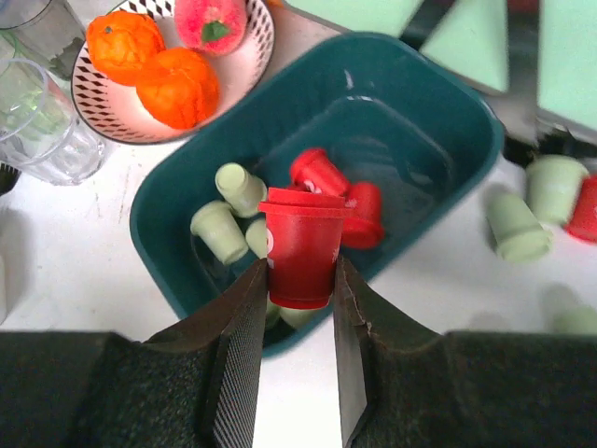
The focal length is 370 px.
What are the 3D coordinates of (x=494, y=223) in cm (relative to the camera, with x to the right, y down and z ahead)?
(13.8, -0.2, 26.0)

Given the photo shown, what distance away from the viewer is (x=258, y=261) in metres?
0.142

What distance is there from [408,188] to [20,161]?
1.042 feet

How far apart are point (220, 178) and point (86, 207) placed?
0.503 feet

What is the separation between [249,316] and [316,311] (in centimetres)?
16.1

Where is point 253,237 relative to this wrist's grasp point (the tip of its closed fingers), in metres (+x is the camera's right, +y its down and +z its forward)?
(-0.030, -0.010, 0.122)

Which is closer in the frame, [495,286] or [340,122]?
[495,286]

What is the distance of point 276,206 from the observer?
12.8 cm

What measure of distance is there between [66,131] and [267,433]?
28.9 cm

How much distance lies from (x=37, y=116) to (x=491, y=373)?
0.341 meters

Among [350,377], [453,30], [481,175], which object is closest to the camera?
[350,377]

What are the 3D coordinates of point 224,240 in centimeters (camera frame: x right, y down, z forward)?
(-5.7, 1.0, 27.2)

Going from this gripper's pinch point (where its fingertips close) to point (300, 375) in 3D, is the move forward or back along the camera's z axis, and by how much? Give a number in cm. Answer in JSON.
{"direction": "forward", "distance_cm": 10.9}

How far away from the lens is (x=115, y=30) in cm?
31.9

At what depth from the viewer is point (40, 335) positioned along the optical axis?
3.4 cm

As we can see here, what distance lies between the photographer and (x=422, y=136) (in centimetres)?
30.3

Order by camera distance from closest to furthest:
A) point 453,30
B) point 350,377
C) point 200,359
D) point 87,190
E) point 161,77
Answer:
point 200,359
point 350,377
point 453,30
point 161,77
point 87,190

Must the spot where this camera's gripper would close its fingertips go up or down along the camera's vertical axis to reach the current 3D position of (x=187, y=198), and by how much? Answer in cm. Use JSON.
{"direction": "up", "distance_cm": 4.0}

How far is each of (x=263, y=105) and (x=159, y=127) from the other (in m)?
0.117

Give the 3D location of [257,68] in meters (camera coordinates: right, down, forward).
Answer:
(-0.040, -0.146, 0.338)

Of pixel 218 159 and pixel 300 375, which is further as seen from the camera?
pixel 218 159

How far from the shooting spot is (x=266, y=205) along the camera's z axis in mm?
132

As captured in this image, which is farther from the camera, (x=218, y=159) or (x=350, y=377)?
(x=218, y=159)

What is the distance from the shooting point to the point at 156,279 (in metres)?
0.230

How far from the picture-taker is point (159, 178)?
0.859ft

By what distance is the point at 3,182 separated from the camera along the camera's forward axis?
0.357 m

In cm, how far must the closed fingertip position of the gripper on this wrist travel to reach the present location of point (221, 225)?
13.8
